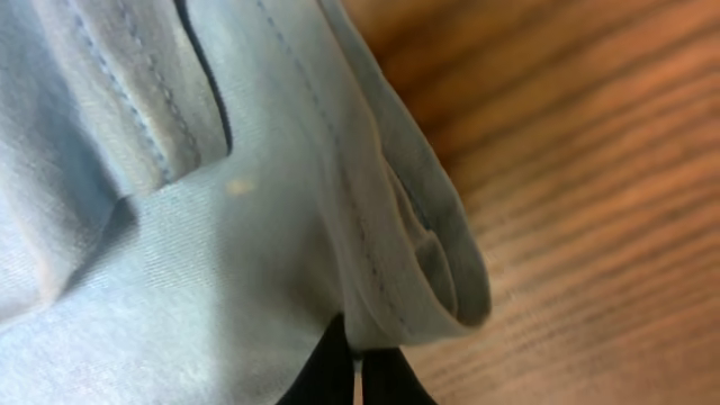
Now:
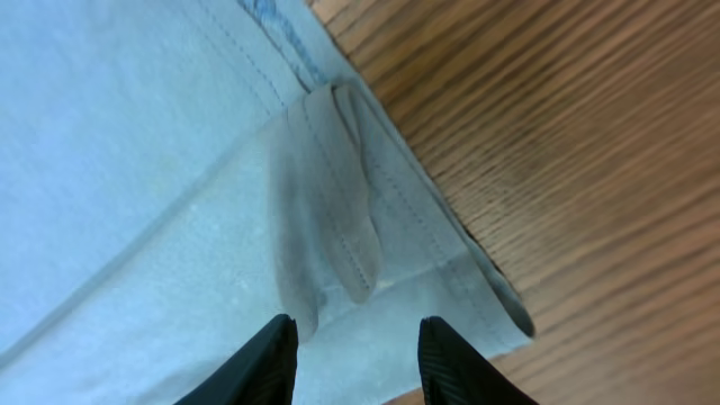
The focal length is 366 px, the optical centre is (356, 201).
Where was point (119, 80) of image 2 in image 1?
[177, 208]
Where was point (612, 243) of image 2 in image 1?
out of view
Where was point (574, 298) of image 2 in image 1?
out of view
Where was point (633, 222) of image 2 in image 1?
out of view
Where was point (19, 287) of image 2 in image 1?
out of view
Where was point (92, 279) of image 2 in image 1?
out of view
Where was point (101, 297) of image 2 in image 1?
out of view
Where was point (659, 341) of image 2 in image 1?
out of view
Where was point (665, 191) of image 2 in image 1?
out of view
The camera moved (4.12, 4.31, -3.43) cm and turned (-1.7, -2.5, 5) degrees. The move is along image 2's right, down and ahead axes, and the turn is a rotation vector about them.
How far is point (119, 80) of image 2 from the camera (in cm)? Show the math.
Match in image 1: (177, 208)
Lens distortion: small
Without the rotation = (177, 208) rotated by (1.7, 2.5, -5) degrees = (197, 212)
Disparity in y = 212 - 80 = 132 px
Pixels from centre = 212 - 201 = 11 px
Depth = (focal length * move down - pixels from centre * move ahead) / disparity = (366 * 4.31 - 11 * (-3.43)) / 132 = (1577.46 - (-37.73)) / 132 = 1615.19 / 132 = 12.2 cm
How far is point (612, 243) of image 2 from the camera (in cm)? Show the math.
Match in image 1: out of view, so can't triangulate
Depth: about 13.9 cm
